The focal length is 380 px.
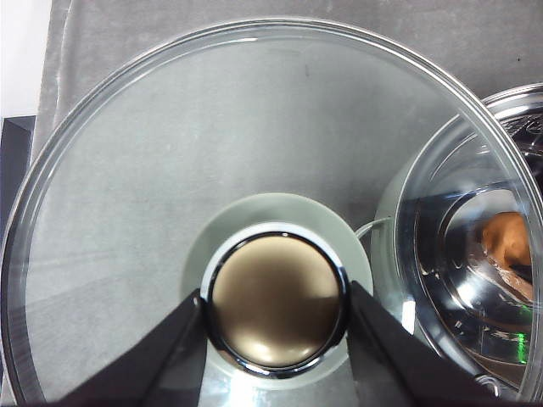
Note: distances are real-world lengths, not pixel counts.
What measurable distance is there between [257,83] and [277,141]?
0.268 feet

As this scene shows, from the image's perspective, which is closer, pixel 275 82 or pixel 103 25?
pixel 275 82

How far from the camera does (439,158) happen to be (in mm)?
303

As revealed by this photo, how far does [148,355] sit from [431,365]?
0.06 metres

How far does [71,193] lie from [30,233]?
344 millimetres

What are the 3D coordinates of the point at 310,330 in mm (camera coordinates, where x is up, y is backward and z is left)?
(-38, -115, -9)

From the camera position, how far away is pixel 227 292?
117mm

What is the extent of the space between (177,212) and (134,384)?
0.40m

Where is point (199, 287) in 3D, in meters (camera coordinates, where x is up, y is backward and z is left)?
(-0.028, -0.128, 0.027)

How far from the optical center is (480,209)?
34.5 cm

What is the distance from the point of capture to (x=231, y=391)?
10.73 inches

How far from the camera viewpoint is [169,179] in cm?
47.0

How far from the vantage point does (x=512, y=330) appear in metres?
0.34

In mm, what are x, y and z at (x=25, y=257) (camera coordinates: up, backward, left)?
(-24, -174, 115)

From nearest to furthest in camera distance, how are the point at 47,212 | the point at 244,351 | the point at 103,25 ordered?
the point at 244,351, the point at 47,212, the point at 103,25

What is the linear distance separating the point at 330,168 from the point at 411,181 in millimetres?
159

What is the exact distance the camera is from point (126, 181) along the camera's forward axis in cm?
47.7

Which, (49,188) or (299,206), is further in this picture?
(49,188)

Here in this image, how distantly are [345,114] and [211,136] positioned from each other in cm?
16.4

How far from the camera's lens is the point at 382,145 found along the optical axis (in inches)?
17.33

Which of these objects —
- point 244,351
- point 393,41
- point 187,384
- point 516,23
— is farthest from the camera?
point 516,23

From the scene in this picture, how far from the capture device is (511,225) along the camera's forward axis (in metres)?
0.32

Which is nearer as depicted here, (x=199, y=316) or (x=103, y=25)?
(x=199, y=316)
